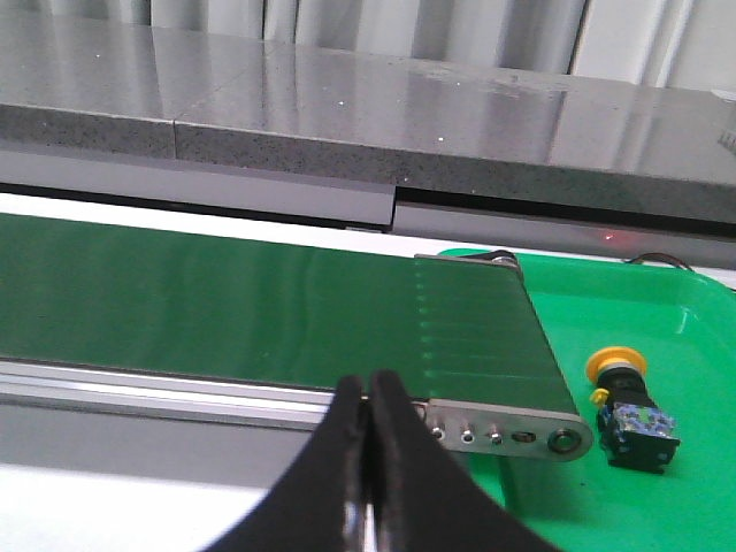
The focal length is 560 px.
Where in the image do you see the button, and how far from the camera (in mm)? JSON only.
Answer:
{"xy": [626, 397], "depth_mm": 353}

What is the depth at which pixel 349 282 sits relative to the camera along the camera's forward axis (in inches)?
14.49

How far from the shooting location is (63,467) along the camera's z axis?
0.299 metres

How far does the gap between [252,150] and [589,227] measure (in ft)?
1.154

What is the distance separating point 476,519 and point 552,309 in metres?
0.452

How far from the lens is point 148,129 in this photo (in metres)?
0.544

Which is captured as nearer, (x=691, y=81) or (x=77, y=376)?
(x=77, y=376)

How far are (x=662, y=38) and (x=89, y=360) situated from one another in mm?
1147

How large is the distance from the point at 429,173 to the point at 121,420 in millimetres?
358

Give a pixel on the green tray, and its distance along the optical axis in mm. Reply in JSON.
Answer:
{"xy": [677, 345], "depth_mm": 463}

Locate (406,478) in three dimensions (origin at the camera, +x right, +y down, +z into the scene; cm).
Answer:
(0.6, 2.9, 7.5)

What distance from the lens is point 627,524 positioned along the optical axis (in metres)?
0.302

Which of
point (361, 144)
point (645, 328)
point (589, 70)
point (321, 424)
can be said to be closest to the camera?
point (321, 424)

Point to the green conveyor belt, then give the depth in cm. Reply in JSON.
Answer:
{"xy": [265, 305], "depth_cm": 33.3}

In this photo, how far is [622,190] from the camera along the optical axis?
557mm

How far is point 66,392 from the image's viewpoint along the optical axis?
0.274 meters

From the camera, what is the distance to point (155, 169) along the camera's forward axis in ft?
1.890

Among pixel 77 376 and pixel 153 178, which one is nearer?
pixel 77 376

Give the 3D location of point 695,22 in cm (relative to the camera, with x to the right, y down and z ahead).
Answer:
(61.2, -44.4, 105.5)

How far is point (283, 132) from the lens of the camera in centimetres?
55.1
